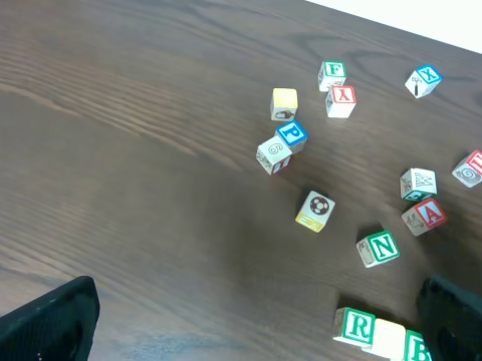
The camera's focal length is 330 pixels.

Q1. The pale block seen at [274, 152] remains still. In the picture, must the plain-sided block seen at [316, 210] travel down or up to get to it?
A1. up

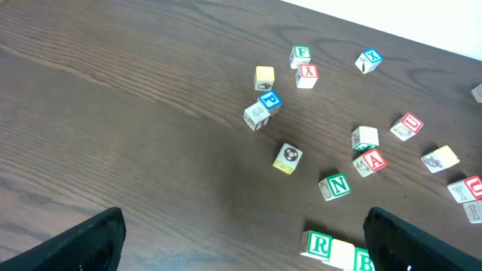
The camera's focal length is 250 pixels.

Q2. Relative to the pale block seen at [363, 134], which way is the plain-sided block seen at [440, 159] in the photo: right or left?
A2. right

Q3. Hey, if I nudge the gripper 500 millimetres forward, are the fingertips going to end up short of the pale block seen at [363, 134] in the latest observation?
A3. nope

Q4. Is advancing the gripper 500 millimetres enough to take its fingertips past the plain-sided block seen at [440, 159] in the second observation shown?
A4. yep

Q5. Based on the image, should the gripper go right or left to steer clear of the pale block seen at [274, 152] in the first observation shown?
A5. left

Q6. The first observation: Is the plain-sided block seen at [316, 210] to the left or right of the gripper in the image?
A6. right

